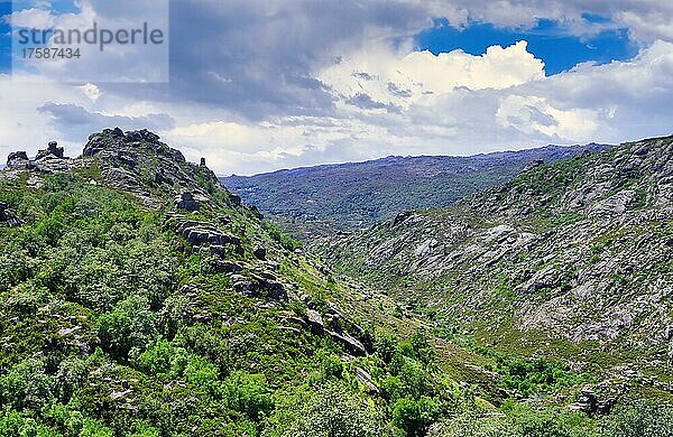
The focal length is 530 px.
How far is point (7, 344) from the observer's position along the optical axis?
70062 millimetres

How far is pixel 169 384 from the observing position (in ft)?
238

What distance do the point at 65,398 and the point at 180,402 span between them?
13642mm

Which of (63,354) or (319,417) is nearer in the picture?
(319,417)

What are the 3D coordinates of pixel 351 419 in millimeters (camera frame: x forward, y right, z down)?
(59812, 1719, 22862)

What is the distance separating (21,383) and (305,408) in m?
34.2

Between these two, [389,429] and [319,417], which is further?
[389,429]

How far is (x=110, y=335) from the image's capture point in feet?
253

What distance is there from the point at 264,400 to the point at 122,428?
18146 millimetres

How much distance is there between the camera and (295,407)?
69875 mm

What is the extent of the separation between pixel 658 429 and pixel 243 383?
53.5m

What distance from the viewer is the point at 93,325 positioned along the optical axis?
7869cm

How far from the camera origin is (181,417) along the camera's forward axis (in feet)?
219

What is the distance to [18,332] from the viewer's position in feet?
237

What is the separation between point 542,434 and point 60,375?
196 feet

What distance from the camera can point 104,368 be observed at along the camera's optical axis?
2788 inches

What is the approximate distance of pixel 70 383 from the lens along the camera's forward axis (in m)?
65.9

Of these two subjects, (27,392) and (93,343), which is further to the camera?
(93,343)

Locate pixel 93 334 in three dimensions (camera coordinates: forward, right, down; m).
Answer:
(76.69, -35.35, 16.90)

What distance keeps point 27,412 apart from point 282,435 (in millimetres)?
29560

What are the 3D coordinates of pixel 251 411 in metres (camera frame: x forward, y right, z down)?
(71.38, -11.48, 26.22)
